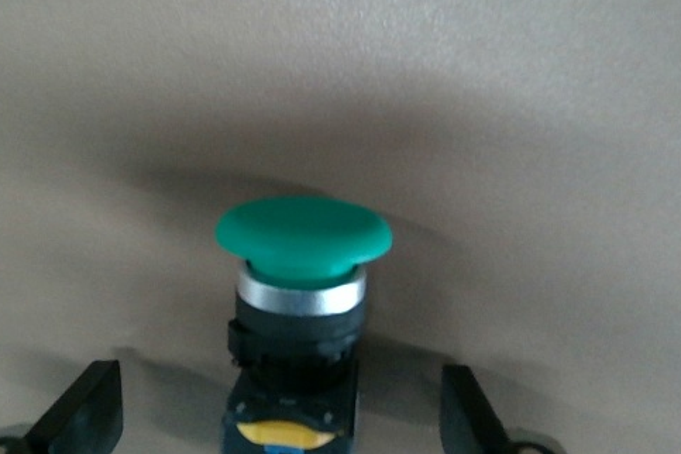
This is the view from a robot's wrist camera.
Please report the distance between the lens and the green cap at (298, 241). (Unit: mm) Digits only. 114
